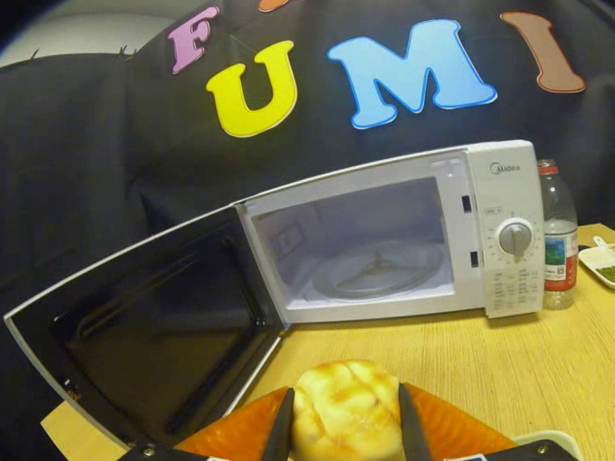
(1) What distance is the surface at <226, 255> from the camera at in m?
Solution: 0.380
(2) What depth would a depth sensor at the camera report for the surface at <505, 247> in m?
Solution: 0.279
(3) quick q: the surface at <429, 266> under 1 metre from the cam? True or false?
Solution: True
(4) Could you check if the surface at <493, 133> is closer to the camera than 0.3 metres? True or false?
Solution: False
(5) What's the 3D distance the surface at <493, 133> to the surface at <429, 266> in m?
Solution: 0.390
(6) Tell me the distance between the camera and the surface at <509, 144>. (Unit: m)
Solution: 0.249
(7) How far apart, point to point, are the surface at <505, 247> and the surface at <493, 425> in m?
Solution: 0.218
